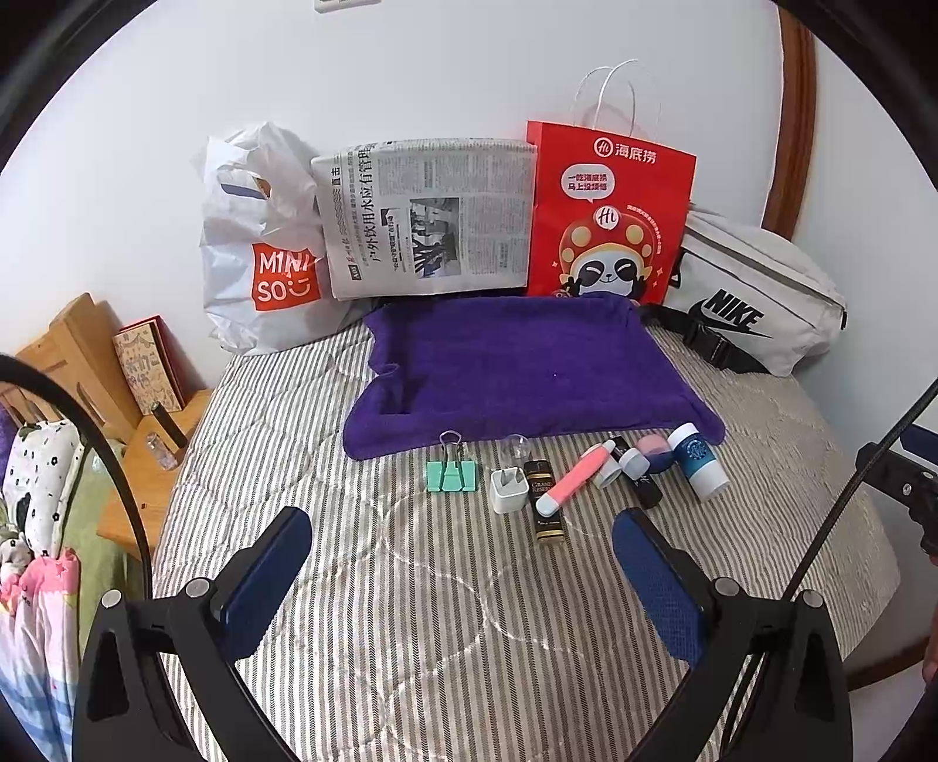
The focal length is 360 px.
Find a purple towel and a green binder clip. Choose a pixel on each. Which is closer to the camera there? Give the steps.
Purple towel: at (476, 366), depth ≈ 41.5 cm
Green binder clip: at (451, 475), depth ≈ 30.7 cm
Compare the depths: 30.7 < 41.5
Closer: green binder clip
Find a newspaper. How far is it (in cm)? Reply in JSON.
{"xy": [418, 218], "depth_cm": 39.6}
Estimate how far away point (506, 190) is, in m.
0.383
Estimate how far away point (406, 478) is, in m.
0.317
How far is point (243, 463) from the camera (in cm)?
32.4
